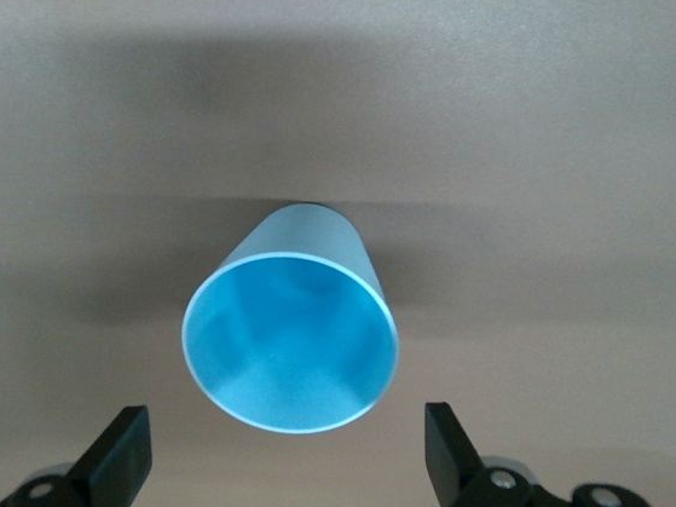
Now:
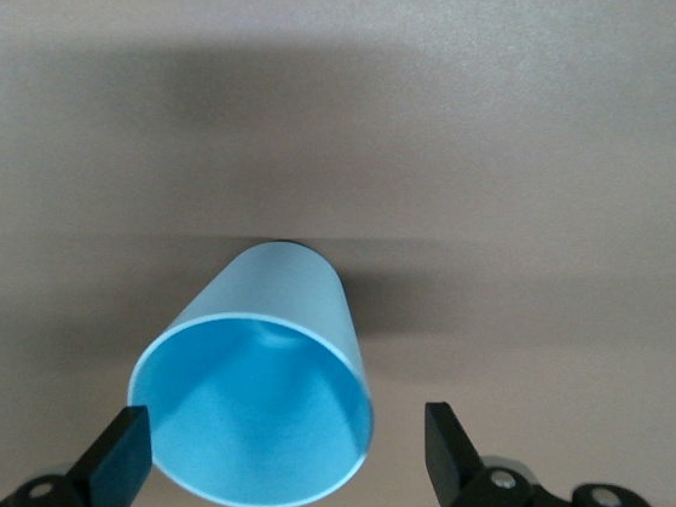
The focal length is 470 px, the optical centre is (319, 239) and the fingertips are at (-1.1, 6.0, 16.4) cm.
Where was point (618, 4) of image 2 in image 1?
out of view
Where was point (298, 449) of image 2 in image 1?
[325, 386]
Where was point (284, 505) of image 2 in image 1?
[309, 430]
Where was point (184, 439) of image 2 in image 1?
[223, 373]
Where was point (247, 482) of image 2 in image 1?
[278, 411]
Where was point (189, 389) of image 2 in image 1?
[235, 327]
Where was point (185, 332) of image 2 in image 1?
[236, 270]
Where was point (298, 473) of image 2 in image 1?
[323, 406]
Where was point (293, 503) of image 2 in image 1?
[317, 429]
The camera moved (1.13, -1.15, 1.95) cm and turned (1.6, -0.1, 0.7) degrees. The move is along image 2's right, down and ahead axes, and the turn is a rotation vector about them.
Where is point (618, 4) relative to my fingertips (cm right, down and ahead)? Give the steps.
In image 1: out of view, so can't triangulate
Depth by eye ≈ 16.9 cm
Right of the camera ≈ 10.9 cm
Down from the camera ≈ -8.6 cm
Offset = (right, down, depth) − fingertips = (10.9, -8.6, 16.9) − (-1.1, 6.0, 16.4) = (12.0, -14.6, 0.5) cm
Between the fingers? no
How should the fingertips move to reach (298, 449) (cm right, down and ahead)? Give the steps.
In image 1: (325, 386)
Lens distortion: small
With the camera's turn undone = (325, 386) rotated by (-1.6, 0.1, -0.7) degrees = (328, 400)
Disparity in y = 400 − 449 = -49 px
Pixels from centre = 400 − 239 = 161 px
Depth = (focal length × move down − pixels from centre × move ahead) ÷ disparity = (470 × (-1.15) − 161 × 1.95) ÷ (-49) = (-540.5 − 313.95) ÷ (-49) = -854.45 ÷ (-49) = 17.4 cm
Right of the camera = (x − centre x) × depth ÷ focal length = (298 − 319) × 17.4 ÷ 470 = -0.8 cm
Down from the camera = (y − centre y) × depth ÷ focal length = (449 − 239) × 17.4 ÷ 470 = 7.8 cm
Offset = (right, down, depth) − fingertips = (-0.8, 7.8, 17.4) − (-1.1, 6.0, 16.4) = (0.3, 1.8, 1.0) cm
Between the fingers? no
